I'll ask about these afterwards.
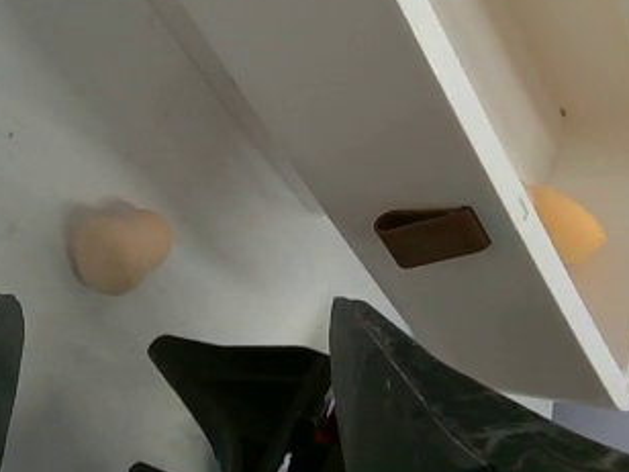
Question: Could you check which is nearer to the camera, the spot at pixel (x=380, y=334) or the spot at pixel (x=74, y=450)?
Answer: Of the spot at pixel (x=74, y=450) and the spot at pixel (x=380, y=334), the one nearer the lens is the spot at pixel (x=380, y=334).

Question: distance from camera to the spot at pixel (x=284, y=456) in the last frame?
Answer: The depth at the spot at pixel (x=284, y=456) in the last frame is 29.8 centimetres.

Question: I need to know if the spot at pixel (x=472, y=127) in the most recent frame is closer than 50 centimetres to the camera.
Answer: yes

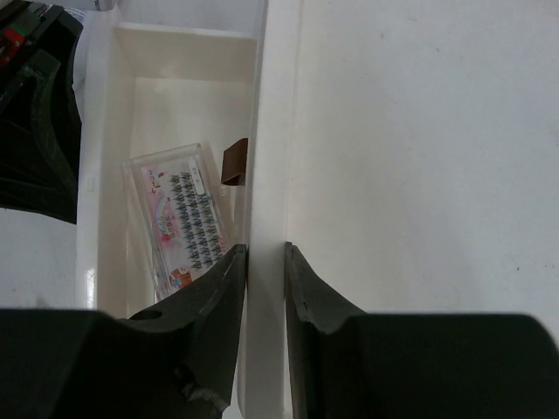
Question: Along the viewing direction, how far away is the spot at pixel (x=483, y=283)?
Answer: Seen from the camera, the spot at pixel (x=483, y=283) lies at a depth of 18.4 centimetres.

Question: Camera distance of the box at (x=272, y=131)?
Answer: The box at (x=272, y=131) appears at a camera distance of 15.5 centimetres.

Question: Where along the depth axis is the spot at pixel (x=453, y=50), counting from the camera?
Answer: The photo places the spot at pixel (x=453, y=50) at a depth of 19.7 centimetres.

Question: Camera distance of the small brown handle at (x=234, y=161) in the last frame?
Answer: The small brown handle at (x=234, y=161) in the last frame has a depth from the camera of 20.0 centimetres.

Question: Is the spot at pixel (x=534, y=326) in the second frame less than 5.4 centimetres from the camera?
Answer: yes

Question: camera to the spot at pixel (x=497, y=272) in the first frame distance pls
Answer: Looking through the camera, the spot at pixel (x=497, y=272) in the first frame is about 30.5 centimetres away.

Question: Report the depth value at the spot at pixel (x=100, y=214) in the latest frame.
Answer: The distance from the camera to the spot at pixel (x=100, y=214) in the latest frame is 24.9 centimetres.

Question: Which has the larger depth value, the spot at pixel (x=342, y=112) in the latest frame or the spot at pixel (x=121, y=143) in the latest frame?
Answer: Between the spot at pixel (x=342, y=112) in the latest frame and the spot at pixel (x=121, y=143) in the latest frame, the greater distance from the camera belongs to the spot at pixel (x=121, y=143) in the latest frame.

